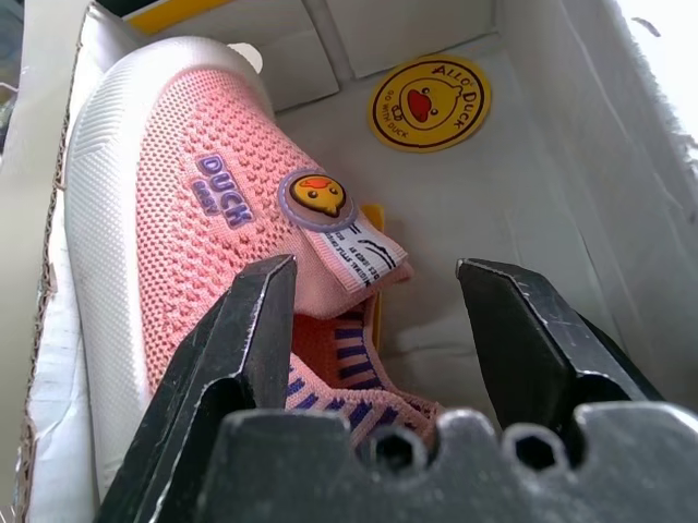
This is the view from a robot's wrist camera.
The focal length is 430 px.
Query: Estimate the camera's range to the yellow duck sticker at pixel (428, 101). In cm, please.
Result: About 16.8 cm
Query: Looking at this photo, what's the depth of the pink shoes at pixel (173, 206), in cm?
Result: About 11.1 cm
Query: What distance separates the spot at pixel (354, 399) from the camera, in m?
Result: About 0.092 m
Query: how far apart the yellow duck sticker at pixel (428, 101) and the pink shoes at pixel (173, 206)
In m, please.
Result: About 0.107 m
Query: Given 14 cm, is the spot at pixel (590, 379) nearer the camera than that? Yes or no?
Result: Yes
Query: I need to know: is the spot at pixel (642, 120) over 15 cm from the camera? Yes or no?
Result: No
